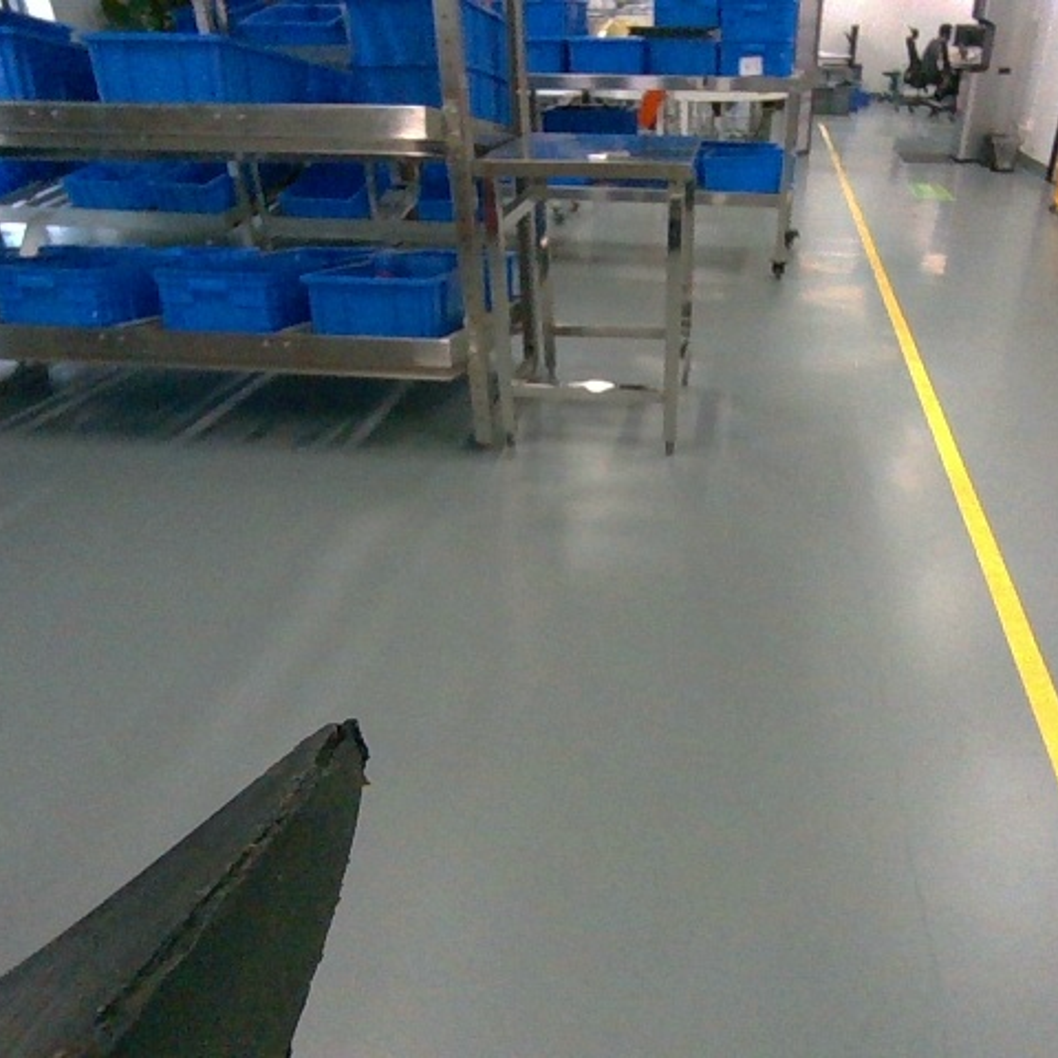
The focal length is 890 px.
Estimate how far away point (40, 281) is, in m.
2.335
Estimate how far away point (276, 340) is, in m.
2.305
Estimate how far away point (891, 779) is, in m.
1.454
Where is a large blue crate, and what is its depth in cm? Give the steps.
Position in the image: (393, 296)
Edge pixels: (309, 294), (461, 294)
Span in pixels = 461 − 309 = 152 px
Real span ≈ 38.5 cm
Distance from the camera = focal length × real span ÷ span in pixels = 890 × 38.5 ÷ 152 = 225.4 cm
